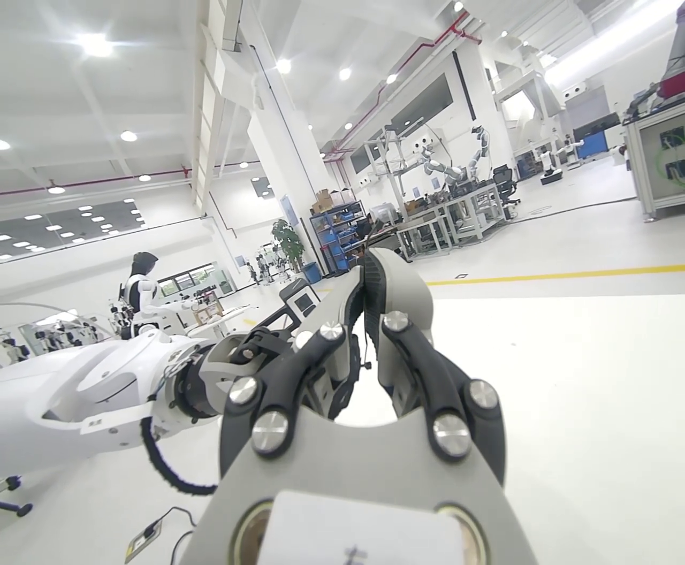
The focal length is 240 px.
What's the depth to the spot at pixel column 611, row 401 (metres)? about 0.27 m
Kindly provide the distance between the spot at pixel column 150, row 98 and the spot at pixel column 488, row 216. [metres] about 6.84 m
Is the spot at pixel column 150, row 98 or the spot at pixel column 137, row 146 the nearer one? the spot at pixel column 150, row 98
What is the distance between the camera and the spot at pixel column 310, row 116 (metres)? about 6.10 m
